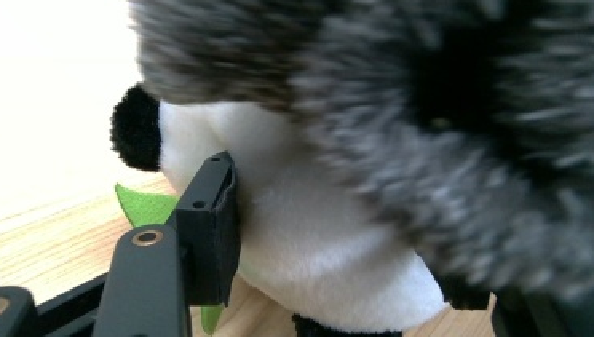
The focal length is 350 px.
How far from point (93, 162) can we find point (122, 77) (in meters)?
0.07

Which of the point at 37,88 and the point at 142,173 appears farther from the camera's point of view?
the point at 37,88

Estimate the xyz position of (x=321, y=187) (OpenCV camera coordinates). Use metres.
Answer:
(0.006, 0.005, 0.085)

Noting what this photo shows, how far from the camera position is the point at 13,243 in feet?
0.47

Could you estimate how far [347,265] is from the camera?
9.4cm

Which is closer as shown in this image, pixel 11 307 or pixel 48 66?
pixel 11 307

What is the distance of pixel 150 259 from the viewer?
64mm

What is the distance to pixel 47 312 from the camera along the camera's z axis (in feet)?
0.20

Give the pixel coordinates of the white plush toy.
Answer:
(310, 237)

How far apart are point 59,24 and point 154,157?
18.9 cm

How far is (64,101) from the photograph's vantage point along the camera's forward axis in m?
0.20

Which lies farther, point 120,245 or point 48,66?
point 48,66

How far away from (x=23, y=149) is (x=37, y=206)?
0.04m

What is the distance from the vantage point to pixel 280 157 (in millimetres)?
88

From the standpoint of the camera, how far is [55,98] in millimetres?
200

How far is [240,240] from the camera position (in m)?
0.10

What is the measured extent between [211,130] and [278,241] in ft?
0.12

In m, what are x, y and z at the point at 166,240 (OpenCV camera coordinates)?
(-0.027, 0.015, 0.070)
